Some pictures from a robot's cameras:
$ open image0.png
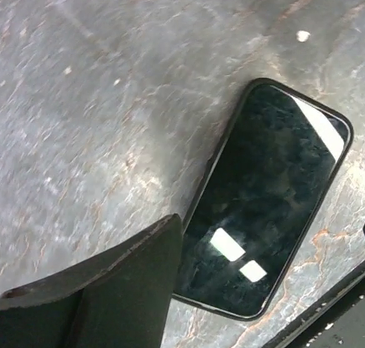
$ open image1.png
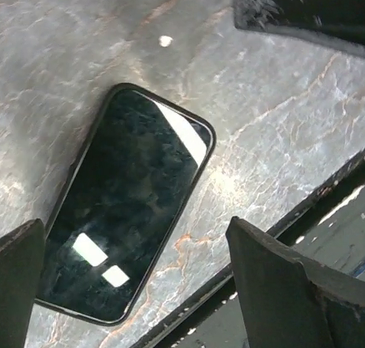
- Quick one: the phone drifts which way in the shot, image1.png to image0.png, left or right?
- Right
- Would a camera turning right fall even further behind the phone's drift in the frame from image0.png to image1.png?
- Yes
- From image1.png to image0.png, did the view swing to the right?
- No
